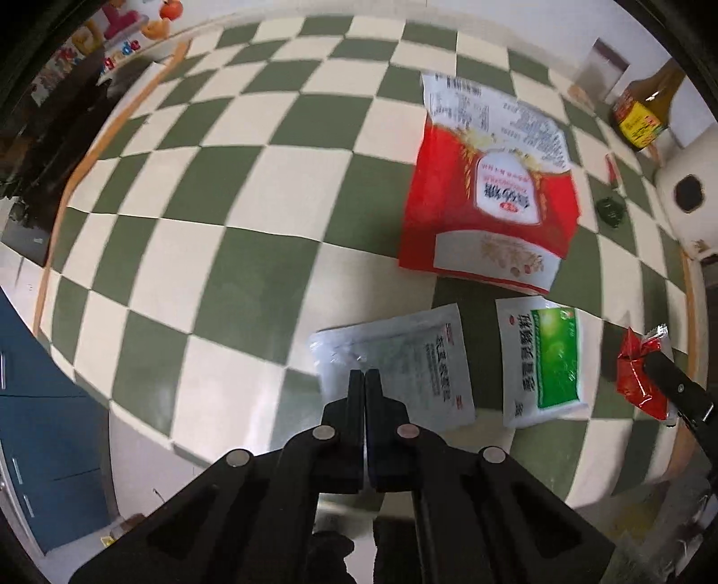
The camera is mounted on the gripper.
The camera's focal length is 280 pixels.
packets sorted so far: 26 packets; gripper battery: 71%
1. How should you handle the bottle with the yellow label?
Grip it firmly around the body and keep it upright so it doesn't tip or spill.
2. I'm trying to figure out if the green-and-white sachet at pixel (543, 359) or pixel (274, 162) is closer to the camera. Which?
green-and-white sachet at pixel (543, 359)
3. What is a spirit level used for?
It's used to check whether a surface is perfectly horizontal or vertical.
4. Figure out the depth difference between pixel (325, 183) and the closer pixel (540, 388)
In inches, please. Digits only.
1.4
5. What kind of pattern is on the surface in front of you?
It's a checkered pattern of dark green and cream squares.
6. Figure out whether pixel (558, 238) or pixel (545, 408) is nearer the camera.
pixel (545, 408)
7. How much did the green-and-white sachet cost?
I can't tell its price from here.
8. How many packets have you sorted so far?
I've sorted 26 packets so far.
